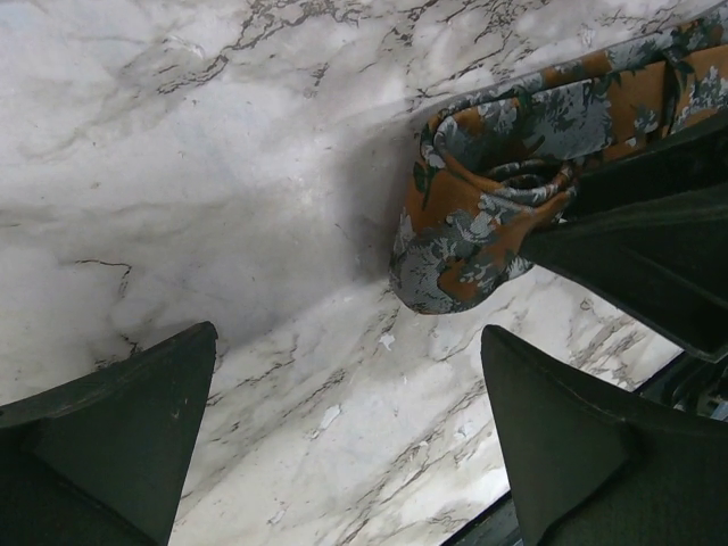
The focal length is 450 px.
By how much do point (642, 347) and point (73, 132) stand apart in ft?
1.240

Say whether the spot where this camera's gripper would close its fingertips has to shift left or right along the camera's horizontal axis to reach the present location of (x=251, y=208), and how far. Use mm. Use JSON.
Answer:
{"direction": "left", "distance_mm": 31}

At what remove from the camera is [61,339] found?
0.130m

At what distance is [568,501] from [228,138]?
0.417ft

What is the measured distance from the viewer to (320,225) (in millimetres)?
161

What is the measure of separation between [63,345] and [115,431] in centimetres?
5.7

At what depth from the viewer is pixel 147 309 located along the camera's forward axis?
0.457ft

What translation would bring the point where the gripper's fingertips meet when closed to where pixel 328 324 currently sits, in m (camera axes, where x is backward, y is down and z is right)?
(-0.029, 0.000, -0.009)

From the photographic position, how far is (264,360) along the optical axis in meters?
0.168

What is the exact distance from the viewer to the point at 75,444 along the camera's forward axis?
0.255 feet

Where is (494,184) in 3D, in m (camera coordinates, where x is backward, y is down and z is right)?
(-0.138, -0.029, 0.039)

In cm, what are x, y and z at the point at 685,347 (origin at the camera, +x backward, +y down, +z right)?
(-16.4, 2.6, 11.8)

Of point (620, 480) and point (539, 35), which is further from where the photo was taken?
point (539, 35)

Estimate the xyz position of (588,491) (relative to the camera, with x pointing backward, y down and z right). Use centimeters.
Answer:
(-7.8, 3.8, 3.9)

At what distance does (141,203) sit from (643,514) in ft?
0.444

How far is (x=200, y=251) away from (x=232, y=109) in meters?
0.045

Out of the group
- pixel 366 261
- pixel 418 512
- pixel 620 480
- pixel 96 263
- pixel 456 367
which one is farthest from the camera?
pixel 418 512

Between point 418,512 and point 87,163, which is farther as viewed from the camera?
point 418,512

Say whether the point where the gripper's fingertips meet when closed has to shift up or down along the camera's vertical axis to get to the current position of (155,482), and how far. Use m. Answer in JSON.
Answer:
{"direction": "down", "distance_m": 0.030}

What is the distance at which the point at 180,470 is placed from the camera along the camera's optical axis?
0.120m

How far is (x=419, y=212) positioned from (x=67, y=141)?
0.335 feet

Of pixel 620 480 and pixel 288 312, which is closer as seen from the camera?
pixel 620 480

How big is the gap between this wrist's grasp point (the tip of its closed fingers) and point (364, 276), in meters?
0.036

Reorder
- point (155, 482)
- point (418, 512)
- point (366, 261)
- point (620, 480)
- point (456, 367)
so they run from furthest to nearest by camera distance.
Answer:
1. point (418, 512)
2. point (456, 367)
3. point (366, 261)
4. point (155, 482)
5. point (620, 480)

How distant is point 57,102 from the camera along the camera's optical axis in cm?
11.0

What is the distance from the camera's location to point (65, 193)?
11.7 cm

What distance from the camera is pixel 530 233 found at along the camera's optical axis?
0.178m
